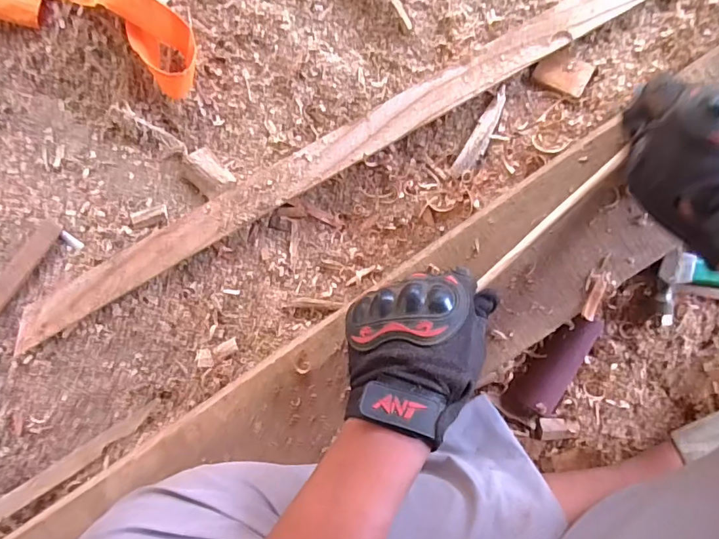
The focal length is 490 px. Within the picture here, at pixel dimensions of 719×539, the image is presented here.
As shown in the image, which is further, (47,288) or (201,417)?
(47,288)

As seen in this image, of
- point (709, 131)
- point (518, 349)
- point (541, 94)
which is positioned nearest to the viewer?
point (709, 131)

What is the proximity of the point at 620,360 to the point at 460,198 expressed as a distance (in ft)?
0.743

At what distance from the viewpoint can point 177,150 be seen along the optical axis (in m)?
0.505

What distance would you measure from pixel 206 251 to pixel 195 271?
2.4 centimetres

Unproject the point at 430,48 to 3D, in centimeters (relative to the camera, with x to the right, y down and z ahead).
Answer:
(7.1, -21.9, 48.9)

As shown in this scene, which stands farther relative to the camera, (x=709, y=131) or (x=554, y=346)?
(x=554, y=346)

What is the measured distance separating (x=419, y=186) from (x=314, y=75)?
0.488 feet

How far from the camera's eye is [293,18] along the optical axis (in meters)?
0.485

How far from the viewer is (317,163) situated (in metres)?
0.478

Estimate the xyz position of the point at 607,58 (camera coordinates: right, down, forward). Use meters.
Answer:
(0.241, -0.204, 0.468)

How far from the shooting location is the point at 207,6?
48.8 centimetres

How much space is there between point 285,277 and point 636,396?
1.235ft

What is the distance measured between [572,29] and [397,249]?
26.7cm

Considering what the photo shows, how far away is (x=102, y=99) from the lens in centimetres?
50.4

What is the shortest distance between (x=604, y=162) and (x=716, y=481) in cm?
26.2

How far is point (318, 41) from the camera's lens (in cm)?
48.9

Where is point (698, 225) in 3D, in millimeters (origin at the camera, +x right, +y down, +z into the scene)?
(226, -29, 315)

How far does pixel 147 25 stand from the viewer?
1.529ft

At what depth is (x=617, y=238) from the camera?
0.413 metres

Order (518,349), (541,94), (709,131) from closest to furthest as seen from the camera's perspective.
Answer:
(709,131) < (518,349) < (541,94)

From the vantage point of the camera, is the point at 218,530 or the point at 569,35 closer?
the point at 218,530

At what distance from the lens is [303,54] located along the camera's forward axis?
19.09 inches
